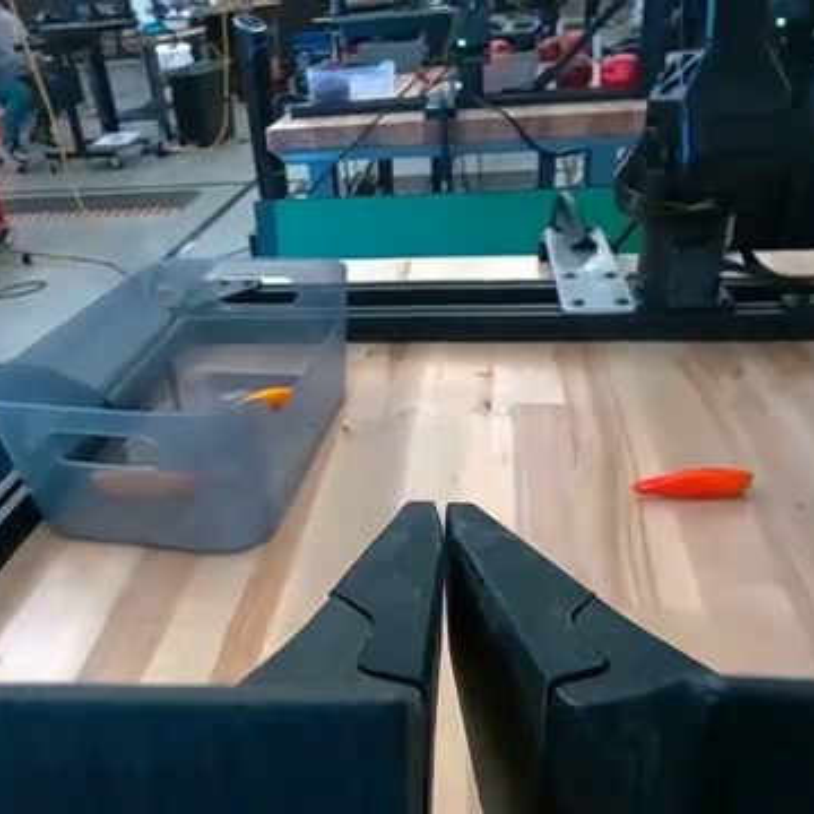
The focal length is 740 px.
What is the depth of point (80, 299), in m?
3.214
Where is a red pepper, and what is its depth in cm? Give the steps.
Location: (715, 482)
Endpoints: (634, 483), (749, 483)
Size in the image = 749 − 634 = 115 px
True size ≈ 5.4 cm
Distance from the camera = focal length × true size ÷ size in the image = 740 × 5.4 ÷ 115 = 34.7 cm
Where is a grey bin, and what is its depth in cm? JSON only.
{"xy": [161, 464], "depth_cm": 32.3}
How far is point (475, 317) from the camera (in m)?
0.524
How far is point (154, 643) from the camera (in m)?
0.303
